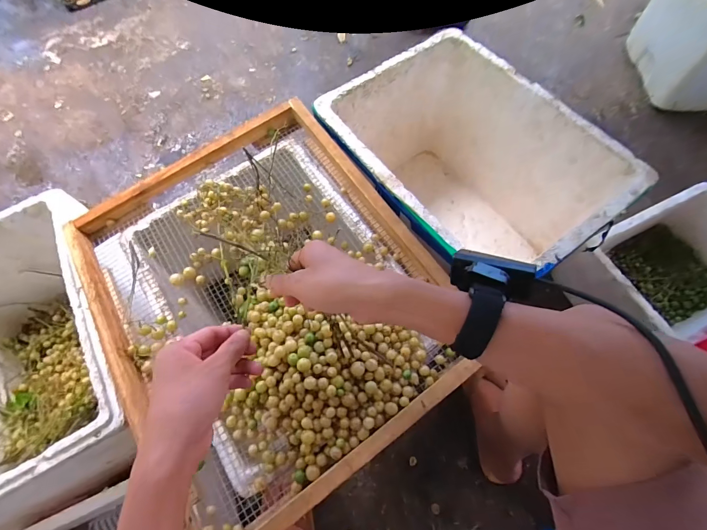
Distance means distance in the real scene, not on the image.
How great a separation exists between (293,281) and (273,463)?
0.884 ft

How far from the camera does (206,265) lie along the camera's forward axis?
57.5cm

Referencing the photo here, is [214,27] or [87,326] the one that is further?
[214,27]

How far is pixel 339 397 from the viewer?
1.473 ft

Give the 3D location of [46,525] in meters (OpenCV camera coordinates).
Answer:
(-0.510, 0.433, 0.575)

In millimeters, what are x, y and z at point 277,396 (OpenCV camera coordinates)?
(-100, 173, 456)

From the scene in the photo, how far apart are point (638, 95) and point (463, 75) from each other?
677mm

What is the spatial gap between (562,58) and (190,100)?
1176 mm

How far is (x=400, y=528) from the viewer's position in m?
0.649

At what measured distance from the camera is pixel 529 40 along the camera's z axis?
3.737 ft

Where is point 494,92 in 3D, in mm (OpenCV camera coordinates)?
(281, -345, 692)

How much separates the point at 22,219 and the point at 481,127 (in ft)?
3.088

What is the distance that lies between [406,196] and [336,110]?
24.0 cm

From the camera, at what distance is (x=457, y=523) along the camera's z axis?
0.642 meters

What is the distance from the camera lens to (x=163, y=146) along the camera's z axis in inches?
41.14

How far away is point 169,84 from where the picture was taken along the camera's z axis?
3.686 feet

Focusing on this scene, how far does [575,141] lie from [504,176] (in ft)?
0.671

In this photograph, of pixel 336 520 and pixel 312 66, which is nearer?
pixel 336 520

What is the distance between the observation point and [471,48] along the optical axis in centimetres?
66.9

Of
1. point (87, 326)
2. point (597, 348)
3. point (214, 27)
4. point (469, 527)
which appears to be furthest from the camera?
point (214, 27)

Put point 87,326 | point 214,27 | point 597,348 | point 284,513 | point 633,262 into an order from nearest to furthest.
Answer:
1. point 597,348
2. point 284,513
3. point 87,326
4. point 633,262
5. point 214,27

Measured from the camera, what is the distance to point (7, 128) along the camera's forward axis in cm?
104.7

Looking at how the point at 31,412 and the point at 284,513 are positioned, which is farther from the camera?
the point at 31,412
